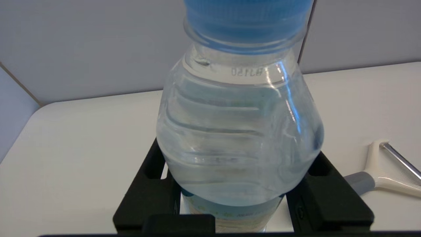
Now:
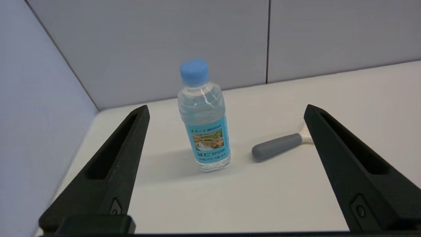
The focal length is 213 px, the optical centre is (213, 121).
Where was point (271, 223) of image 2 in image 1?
out of view
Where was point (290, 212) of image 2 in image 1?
out of view
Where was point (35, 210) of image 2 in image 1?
out of view
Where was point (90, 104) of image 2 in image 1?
[24, 94]
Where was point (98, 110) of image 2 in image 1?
[39, 105]
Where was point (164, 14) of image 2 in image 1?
out of view
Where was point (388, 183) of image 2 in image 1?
on the gripper
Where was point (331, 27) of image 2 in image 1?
out of view
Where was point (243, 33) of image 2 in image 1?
out of view
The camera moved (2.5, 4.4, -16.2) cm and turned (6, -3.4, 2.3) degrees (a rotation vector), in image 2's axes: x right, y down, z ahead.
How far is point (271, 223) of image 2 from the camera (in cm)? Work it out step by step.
Match in image 1: out of view, so can't triangulate
Estimated depth ~ 27.3 cm
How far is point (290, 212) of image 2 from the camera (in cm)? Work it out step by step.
Match in image 1: out of view, so can't triangulate
Estimated depth ~ 27.9 cm
